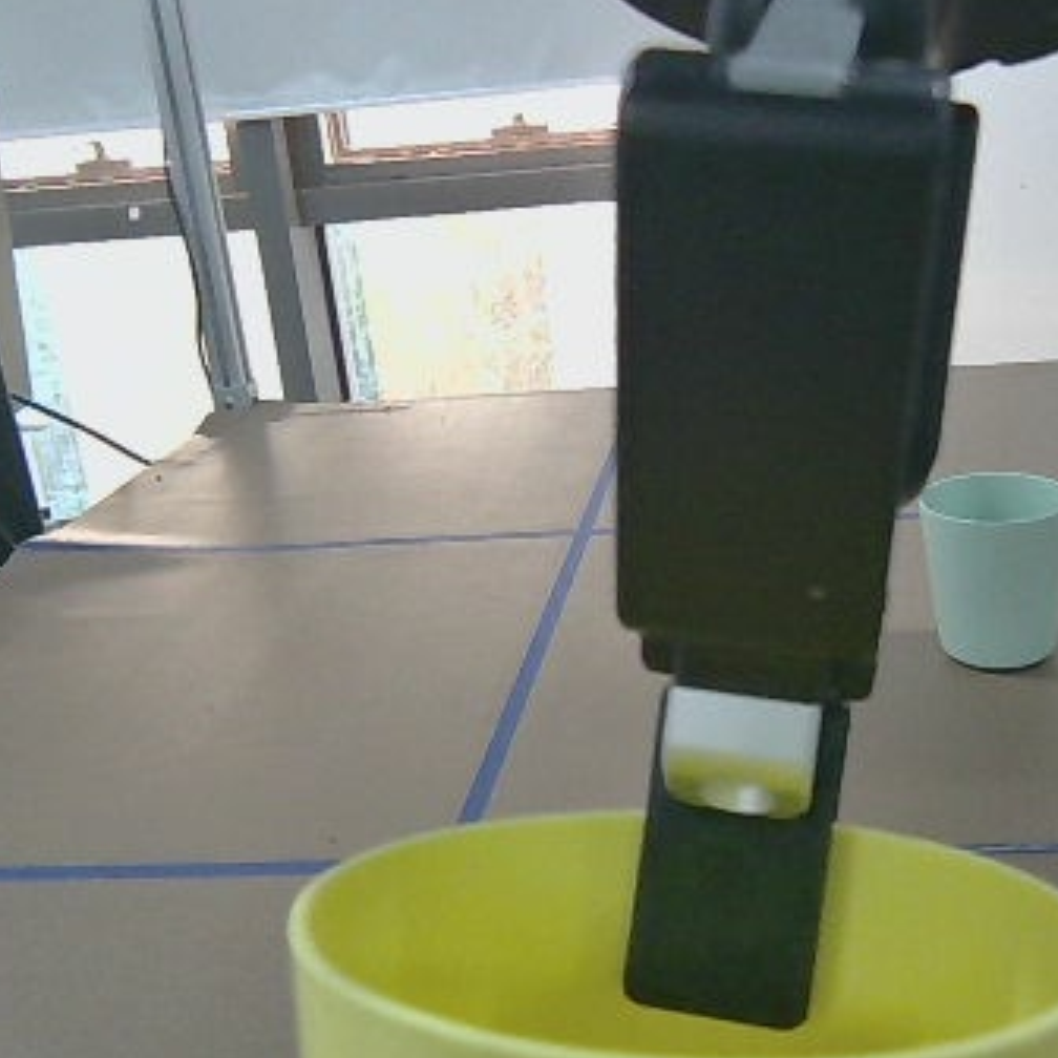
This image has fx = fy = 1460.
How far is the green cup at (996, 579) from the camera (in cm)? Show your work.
Physical size ~ 10.4 cm
Edges: (996, 473), (996, 669)
Size in the image = 669 - 473 = 196 px
Distance from the camera = focal length * physical size / size in the image = 1460 * 10.4 / 196 = 77.5 cm
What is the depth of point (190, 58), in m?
1.260
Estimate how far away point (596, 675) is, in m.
0.769
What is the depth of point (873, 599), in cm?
14.4
